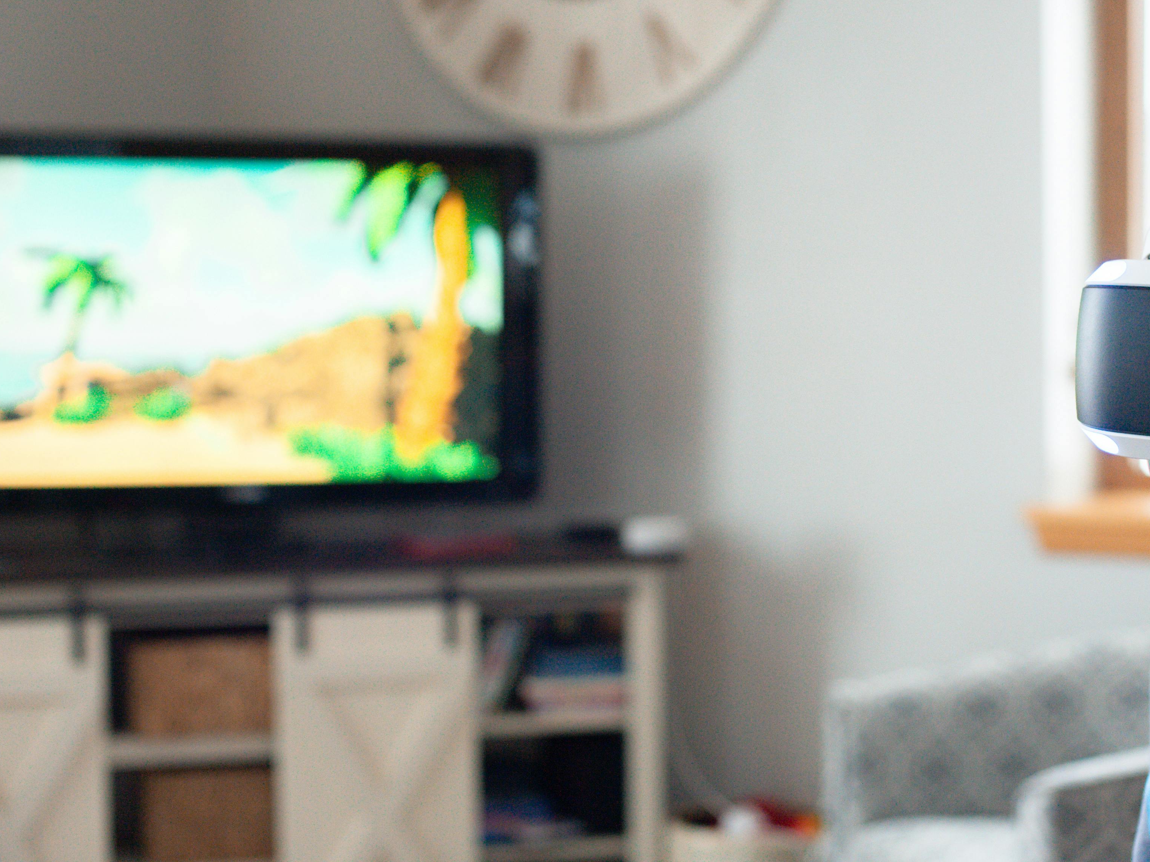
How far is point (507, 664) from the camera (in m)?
2.50
